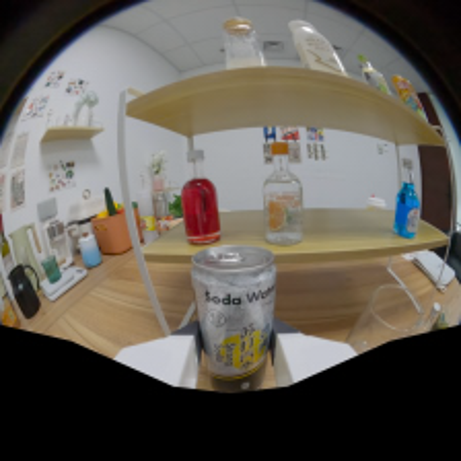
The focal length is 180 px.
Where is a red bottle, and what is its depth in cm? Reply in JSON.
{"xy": [198, 198], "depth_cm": 17.2}
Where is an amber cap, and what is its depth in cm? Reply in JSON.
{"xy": [276, 147], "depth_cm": 15.1}
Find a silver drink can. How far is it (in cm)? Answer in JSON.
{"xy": [233, 287], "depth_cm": 8.2}
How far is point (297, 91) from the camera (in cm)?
13.0
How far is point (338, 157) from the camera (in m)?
1.623
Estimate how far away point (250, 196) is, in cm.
196.0
